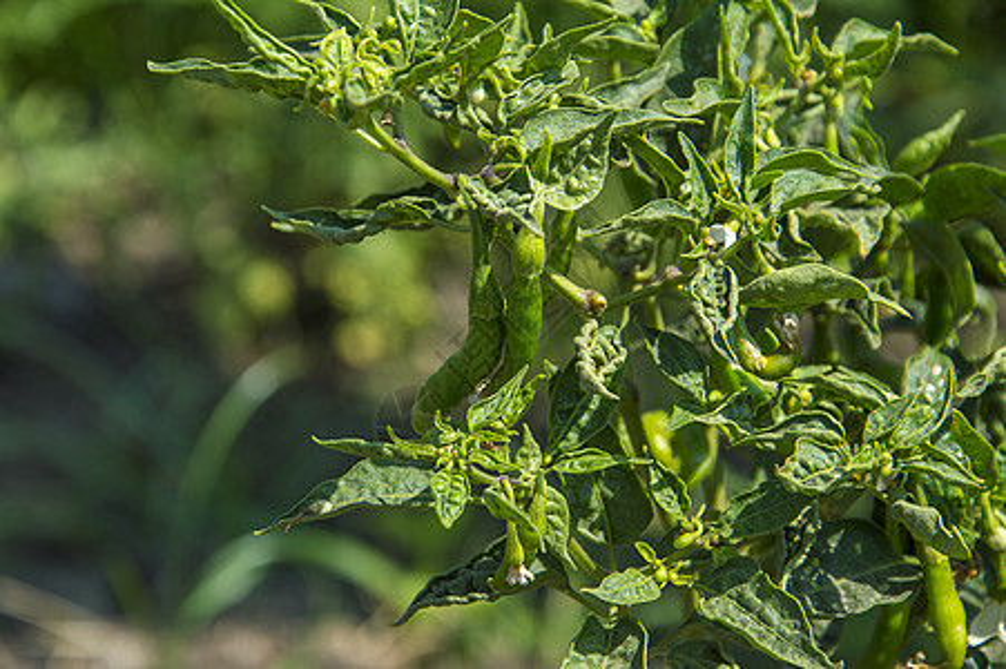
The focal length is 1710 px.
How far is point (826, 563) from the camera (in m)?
0.593
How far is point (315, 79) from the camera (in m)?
0.533
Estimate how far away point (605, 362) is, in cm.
55.9
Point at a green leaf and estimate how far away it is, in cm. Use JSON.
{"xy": [362, 491], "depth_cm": 55.6}
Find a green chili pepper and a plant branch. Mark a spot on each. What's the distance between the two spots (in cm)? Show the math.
Green chili pepper: at (476, 340), depth ≈ 57.4 cm
Plant branch: at (407, 157), depth ≈ 55.4 cm
Gap across the image ≈ 6.3 cm
Depth gap = 57.4 − 55.4 = 2.0 cm
Total distance = √(gap across the image² + depth gap²) = √(6.3² + 2.0²) = 6.6 cm
